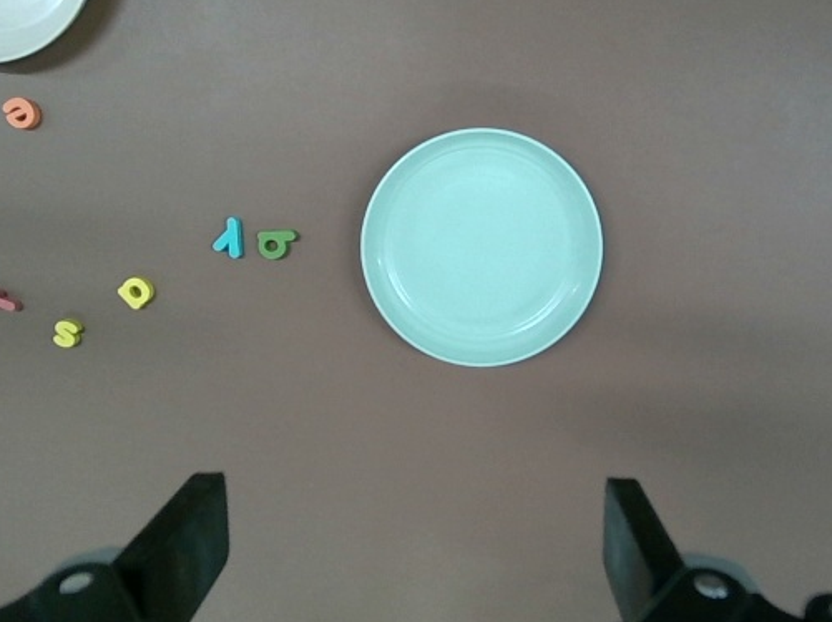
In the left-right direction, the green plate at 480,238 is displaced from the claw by 2.9 cm right.
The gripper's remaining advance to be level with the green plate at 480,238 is 39.0 cm.
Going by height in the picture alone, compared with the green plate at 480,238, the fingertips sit lower.
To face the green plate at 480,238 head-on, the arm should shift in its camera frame up.
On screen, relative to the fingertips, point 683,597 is lower.
